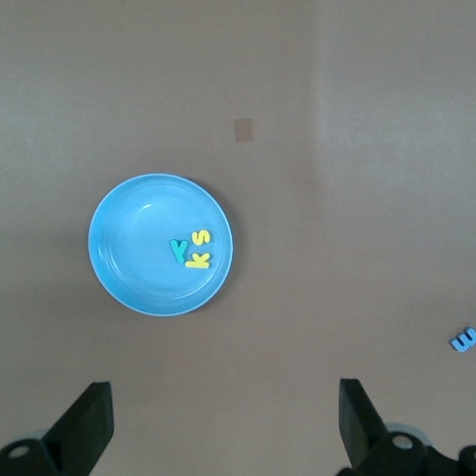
(1) Is the blue plate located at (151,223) less than 0.32 metres from the gripper's fingertips?
Solution: No.
